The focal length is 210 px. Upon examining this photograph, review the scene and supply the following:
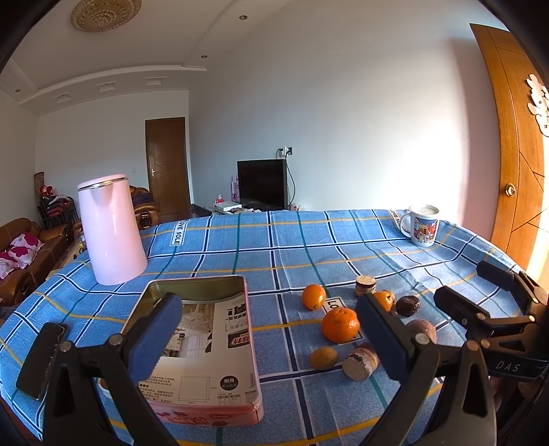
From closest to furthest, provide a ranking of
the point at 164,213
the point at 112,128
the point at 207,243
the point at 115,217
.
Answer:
1. the point at 115,217
2. the point at 207,243
3. the point at 112,128
4. the point at 164,213

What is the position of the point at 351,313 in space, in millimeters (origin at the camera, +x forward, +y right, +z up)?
(225, 99, -93)

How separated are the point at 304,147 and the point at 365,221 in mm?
1320

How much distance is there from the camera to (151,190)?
12.239 feet

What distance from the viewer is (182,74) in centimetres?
274.5

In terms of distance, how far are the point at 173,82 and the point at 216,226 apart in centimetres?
417.3

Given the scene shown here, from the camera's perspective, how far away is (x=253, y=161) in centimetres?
196.6

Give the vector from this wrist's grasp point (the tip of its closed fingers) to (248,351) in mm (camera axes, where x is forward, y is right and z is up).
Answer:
(81, -22, -98)

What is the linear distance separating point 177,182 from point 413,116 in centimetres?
424.3

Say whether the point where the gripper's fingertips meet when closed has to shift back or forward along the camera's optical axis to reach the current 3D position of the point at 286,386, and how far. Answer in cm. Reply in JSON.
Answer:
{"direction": "forward", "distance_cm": 3.8}

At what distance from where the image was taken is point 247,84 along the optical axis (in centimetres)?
201.4

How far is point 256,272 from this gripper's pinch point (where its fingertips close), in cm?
26.1

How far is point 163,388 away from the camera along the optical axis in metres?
0.154

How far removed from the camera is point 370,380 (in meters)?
0.160

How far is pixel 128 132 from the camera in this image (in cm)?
305.7

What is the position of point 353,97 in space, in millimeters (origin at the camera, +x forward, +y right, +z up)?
(1150, 597, 961)

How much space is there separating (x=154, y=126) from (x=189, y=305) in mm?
4443

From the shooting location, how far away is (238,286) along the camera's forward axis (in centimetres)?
30.0

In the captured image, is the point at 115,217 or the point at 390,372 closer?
the point at 390,372

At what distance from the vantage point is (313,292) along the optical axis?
0.921 feet

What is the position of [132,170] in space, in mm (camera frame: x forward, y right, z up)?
(3334, -2641, 1251)

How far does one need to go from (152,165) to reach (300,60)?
3465 millimetres

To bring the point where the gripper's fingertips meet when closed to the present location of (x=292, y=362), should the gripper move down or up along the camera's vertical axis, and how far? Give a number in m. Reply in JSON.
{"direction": "down", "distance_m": 0.104}

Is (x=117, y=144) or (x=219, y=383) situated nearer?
(x=219, y=383)

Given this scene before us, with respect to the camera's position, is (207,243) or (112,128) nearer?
(207,243)

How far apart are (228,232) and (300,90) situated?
163.1 cm

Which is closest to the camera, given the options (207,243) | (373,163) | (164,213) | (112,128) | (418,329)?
(418,329)
